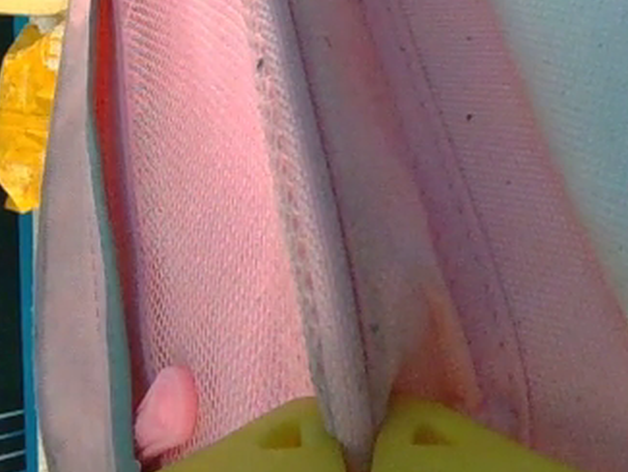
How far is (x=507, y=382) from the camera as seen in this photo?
9.7 centimetres

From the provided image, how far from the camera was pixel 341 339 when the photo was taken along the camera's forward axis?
7.7 cm

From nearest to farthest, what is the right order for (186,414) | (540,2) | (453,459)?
(453,459), (540,2), (186,414)

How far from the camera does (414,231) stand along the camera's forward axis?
9.1cm

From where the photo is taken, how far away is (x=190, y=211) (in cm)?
12.0

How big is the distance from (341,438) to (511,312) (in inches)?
1.22

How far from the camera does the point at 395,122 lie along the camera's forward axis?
0.327 ft

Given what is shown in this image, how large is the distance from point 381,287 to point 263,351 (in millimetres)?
28

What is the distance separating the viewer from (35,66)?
0.433 meters

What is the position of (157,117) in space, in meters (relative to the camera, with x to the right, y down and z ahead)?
(-0.026, -0.020, 0.126)

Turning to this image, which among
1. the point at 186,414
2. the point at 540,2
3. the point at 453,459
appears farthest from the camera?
the point at 186,414

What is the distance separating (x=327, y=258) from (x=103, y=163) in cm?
7.2

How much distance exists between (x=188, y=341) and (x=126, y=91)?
0.148 ft

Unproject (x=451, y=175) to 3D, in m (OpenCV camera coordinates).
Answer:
(0.019, -0.008, 0.103)

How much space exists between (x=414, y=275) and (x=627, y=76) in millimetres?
37

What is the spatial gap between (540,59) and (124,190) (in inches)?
2.90

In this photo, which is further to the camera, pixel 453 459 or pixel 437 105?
pixel 437 105

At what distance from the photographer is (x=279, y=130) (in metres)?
0.082

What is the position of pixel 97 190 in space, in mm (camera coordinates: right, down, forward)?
(-39, -8, 137)

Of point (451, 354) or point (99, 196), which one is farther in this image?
point (99, 196)

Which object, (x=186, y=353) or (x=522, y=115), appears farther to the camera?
(x=186, y=353)

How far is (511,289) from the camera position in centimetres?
9.9

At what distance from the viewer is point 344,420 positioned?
78 millimetres
